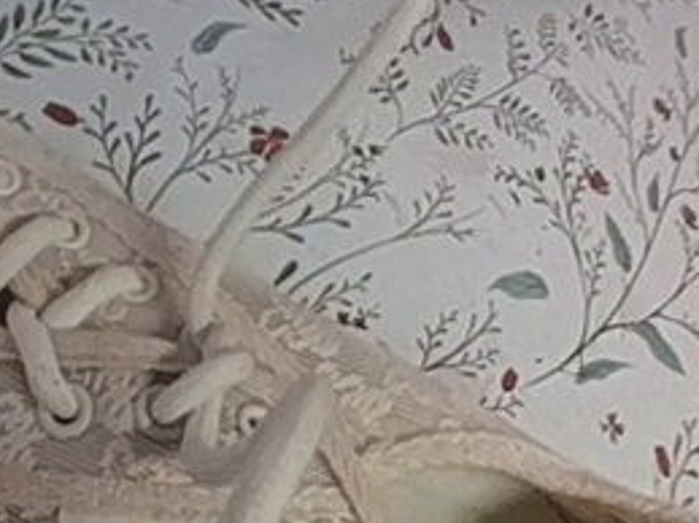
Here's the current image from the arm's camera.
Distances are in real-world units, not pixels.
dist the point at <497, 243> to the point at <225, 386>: 16.9cm
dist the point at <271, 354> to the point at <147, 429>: 2.8cm
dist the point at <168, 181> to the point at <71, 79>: 3.8cm
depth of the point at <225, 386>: 14.3cm
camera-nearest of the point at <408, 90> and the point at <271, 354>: The point at <271, 354>
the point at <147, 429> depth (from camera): 13.8cm
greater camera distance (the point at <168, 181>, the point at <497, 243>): The point at <497, 243>
